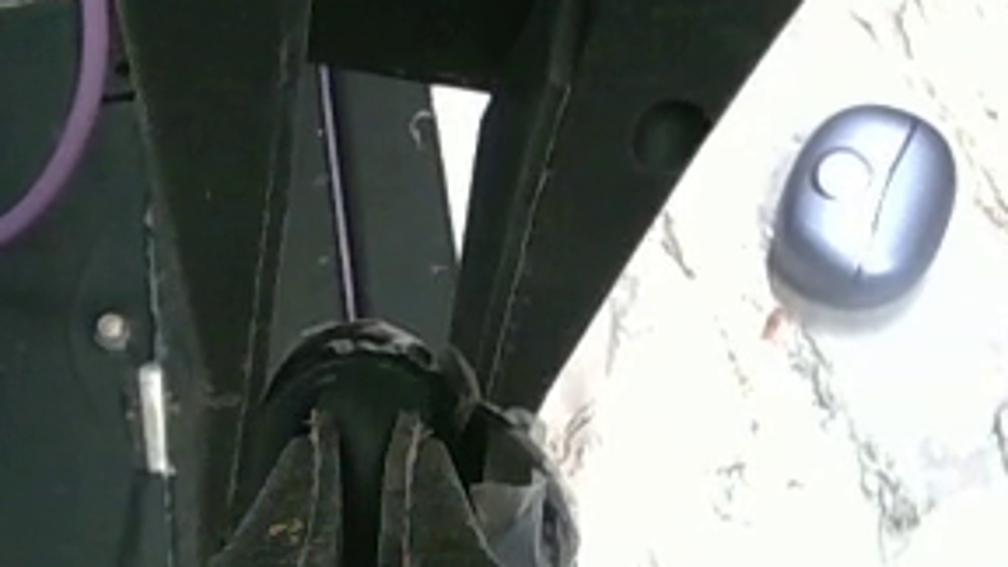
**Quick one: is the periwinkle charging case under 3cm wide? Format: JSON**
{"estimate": false}

